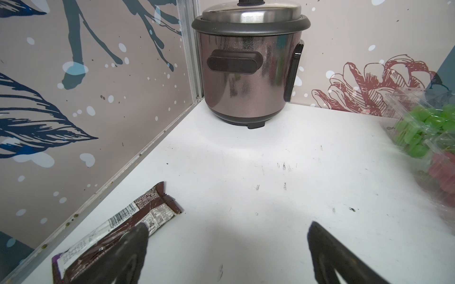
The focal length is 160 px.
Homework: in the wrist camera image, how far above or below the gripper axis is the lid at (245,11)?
13.6 cm up
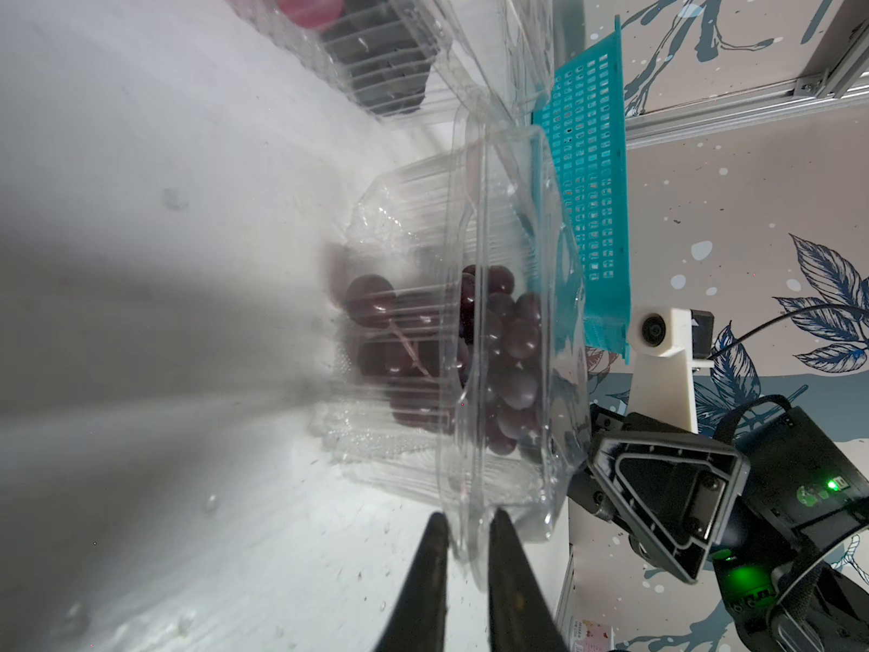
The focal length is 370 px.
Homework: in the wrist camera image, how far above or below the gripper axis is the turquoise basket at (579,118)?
9.0 cm up
